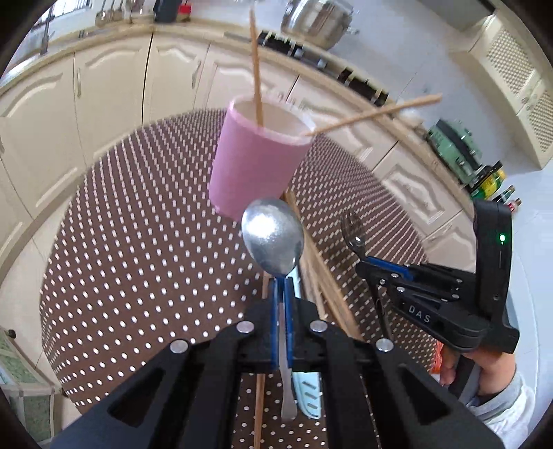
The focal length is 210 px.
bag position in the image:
not in the image
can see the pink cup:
yes
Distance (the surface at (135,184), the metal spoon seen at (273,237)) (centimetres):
17.4
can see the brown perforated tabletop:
yes
